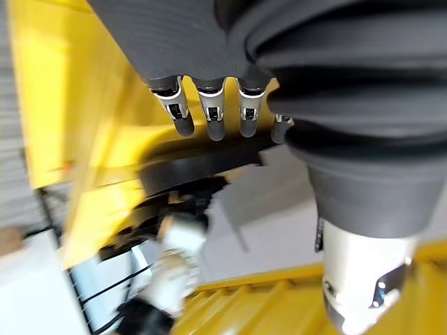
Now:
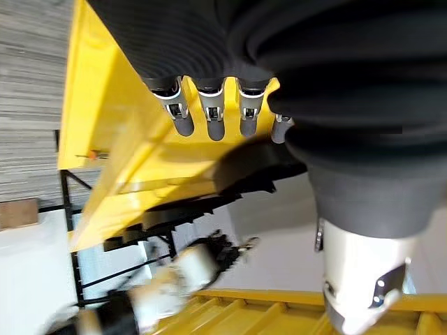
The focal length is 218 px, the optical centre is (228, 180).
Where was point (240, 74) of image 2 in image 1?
on the gripper
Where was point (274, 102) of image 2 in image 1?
on the gripper
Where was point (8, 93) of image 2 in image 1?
out of view
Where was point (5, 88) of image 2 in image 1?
out of view
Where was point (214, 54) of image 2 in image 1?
on the gripper
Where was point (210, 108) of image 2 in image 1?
on the gripper
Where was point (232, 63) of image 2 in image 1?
on the gripper
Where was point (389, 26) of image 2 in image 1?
on the gripper
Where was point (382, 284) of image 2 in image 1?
on the gripper
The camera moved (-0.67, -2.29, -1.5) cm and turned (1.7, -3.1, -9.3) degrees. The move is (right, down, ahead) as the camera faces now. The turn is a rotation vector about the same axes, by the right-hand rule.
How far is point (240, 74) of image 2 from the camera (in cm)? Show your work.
Match in image 1: it moves with the camera, so can't triangulate
Depth by eye: about 8.0 cm
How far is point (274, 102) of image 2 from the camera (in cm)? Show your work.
Match in image 1: it moves with the camera, so can't triangulate
Depth by eye: about 6.9 cm
